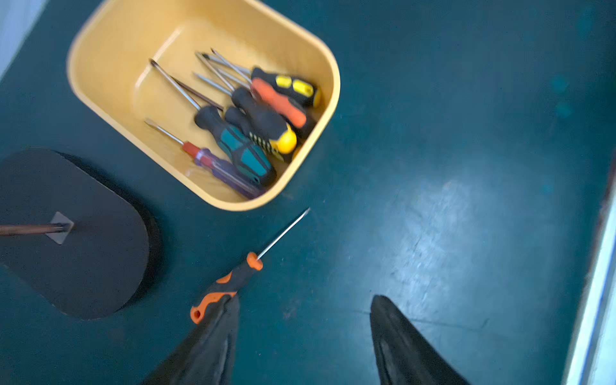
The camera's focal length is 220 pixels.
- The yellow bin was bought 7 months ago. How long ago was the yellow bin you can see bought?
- 7 months ago
- What's the spatial distance between the storage box at (x=110, y=66) and the surface at (x=104, y=123)? Tell me briefly.
- Roughly 6.5 centimeters.
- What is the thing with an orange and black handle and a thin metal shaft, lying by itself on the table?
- A screwdriver
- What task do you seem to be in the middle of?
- I seem to be sorting hand tools, probably picking one up to put it with the others in the bin.
- distance from camera to the surface at (x=104, y=123)? Tell me briefly.
- Its depth is about 25.9 centimeters.
- Tell me the distance from the viewpoint to the lone orange-and-black screwdriver at (x=248, y=266). Tell me briefly.
- It's about 21.6 centimeters away.
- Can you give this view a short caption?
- A robot gripper hovers over a dark table with a yellow bin of screwdrivers and one more lying outside it.
